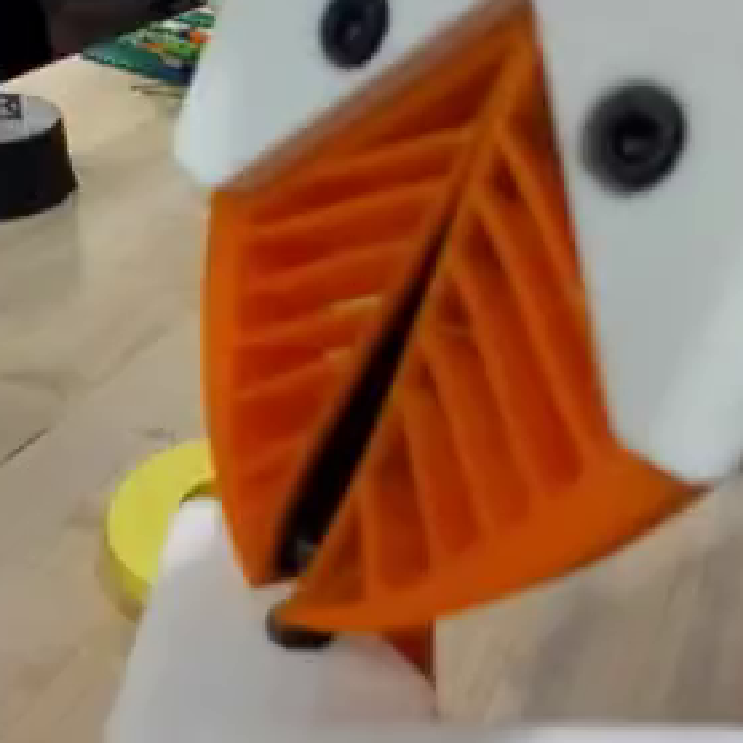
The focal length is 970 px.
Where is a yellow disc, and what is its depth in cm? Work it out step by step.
Location: (172, 479)
Edge pixels: (109, 582), (192, 442)
Span in pixels = sqrt((192 - 109)^2 + (582 - 442)^2) = 163 px
Physical span ≈ 6.6 cm
Depth = focal length * physical span / span in pixels = 970 * 6.6 / 163 = 39.3 cm
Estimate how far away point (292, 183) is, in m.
0.147
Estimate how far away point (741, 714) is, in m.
0.336
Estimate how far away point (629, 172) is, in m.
0.111
